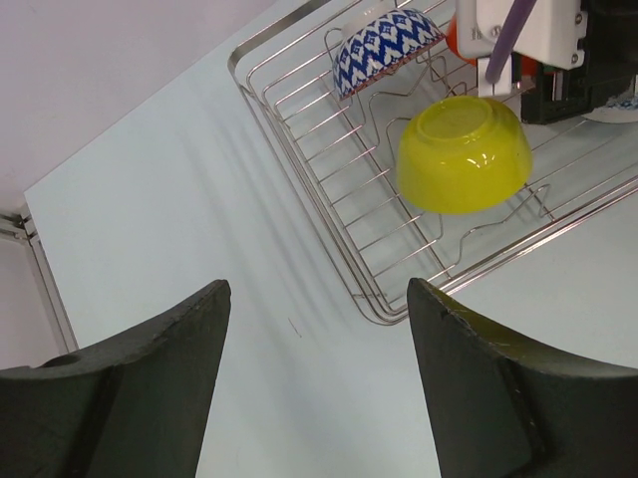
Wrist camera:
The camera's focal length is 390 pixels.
### Checking: how far is the dish rack at column 349, row 214 from my camera right now (inches)?
roughly 16.5 in

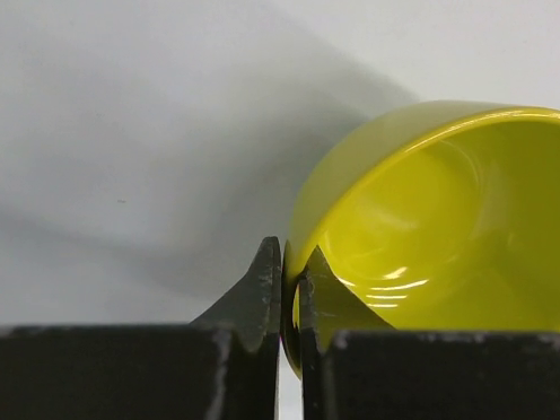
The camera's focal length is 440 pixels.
### Checking: how far is pixel column 369, row 186 from my camera right now (inches)?
roughly 6.3 in

